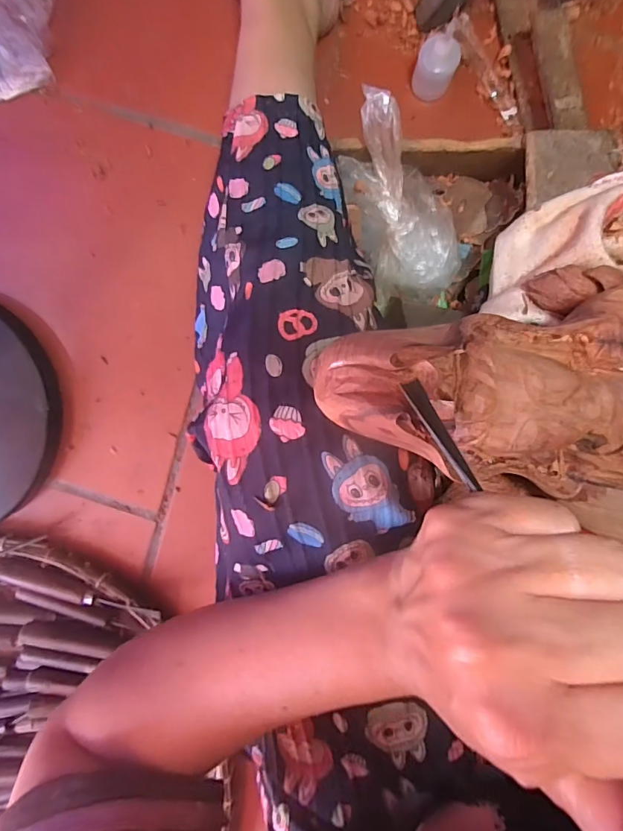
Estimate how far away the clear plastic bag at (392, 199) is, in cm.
36.3
